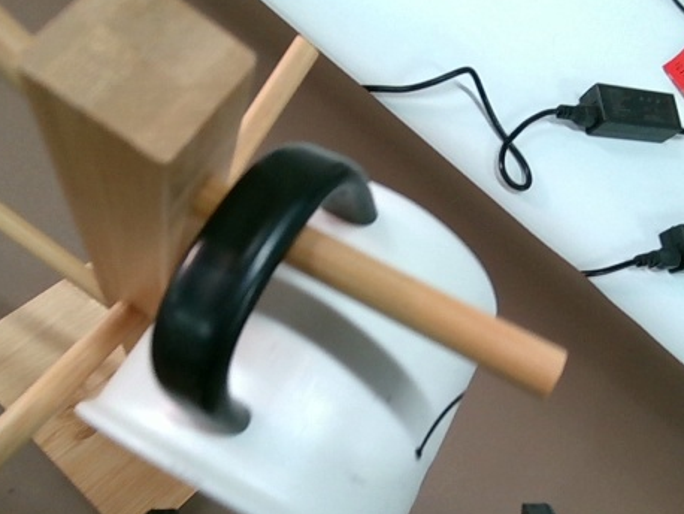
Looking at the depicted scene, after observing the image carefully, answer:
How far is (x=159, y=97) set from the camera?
0.09m

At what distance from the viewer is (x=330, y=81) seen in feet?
1.68

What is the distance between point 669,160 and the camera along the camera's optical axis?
618mm

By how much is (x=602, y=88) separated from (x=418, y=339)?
21.37 inches

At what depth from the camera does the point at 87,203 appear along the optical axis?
0.13 metres

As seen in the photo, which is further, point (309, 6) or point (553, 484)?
point (309, 6)

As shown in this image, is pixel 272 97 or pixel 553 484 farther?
pixel 553 484

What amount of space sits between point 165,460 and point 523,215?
474 mm

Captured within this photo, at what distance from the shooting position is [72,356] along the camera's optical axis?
17.4 cm

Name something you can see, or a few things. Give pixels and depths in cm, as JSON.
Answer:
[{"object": "wooden rack", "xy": [132, 100], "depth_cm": 9.0}, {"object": "mug", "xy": [311, 429], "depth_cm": 12.6}]

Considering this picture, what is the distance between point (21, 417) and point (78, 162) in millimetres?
89

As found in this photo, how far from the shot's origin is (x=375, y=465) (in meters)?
0.13

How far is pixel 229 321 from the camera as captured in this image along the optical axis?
0.332 ft

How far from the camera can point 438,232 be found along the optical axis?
0.15 meters

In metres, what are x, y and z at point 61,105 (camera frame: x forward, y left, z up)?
(0.091, 0.041, 0.022)

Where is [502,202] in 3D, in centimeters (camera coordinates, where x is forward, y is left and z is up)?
(53.6, -15.0, 5.1)

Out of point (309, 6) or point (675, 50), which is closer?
point (309, 6)

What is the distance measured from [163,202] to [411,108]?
18.31 inches
